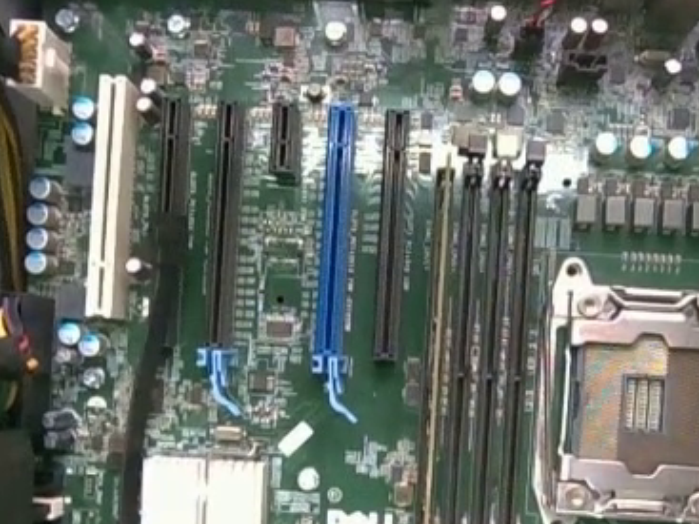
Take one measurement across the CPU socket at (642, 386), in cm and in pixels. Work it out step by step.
Actual span ≈ 8.4 cm
Opposite edges: (635, 521), (647, 291)
Span in pixels = √((647 - 635)² + (521 - 291)²) = 230 px
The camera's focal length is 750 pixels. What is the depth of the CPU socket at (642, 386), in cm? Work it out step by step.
Distance from the camera = focal length × actual span / span in pixels = 750 × 8.4 / 230 = 27.4 cm
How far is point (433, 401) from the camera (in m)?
0.275
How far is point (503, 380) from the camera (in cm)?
27.6
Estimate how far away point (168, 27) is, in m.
0.278
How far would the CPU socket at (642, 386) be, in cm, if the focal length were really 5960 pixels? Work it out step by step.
Distance from the camera = focal length × actual span / span in pixels = 5960 × 8.4 / 230 = 217.7 cm
